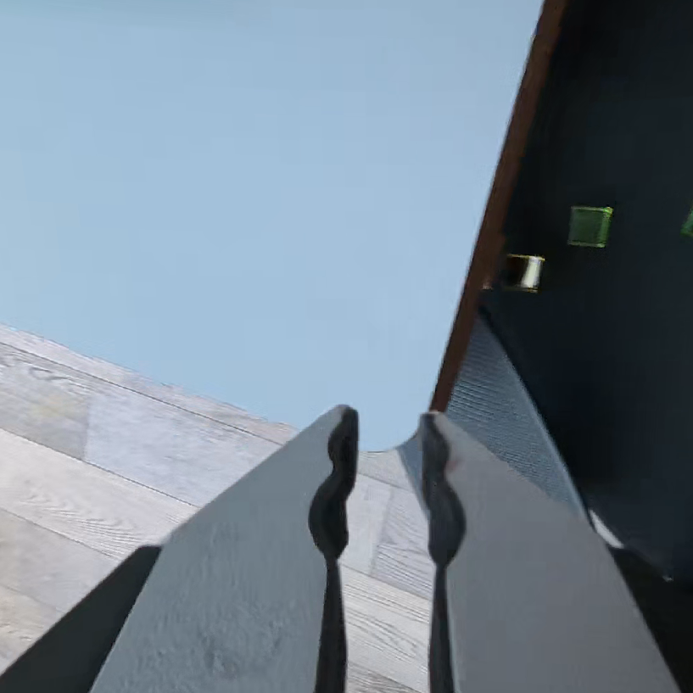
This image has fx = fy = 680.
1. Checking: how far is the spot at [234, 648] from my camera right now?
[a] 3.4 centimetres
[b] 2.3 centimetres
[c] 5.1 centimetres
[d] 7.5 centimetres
d
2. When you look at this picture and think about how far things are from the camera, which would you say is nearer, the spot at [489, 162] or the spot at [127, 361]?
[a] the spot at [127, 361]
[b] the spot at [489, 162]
b
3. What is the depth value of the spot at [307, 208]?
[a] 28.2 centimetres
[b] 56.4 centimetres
a
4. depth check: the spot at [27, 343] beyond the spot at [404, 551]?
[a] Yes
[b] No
a
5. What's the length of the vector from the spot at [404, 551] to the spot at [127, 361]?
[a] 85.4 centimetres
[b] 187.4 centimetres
a
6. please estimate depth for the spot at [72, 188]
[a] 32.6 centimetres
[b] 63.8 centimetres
a
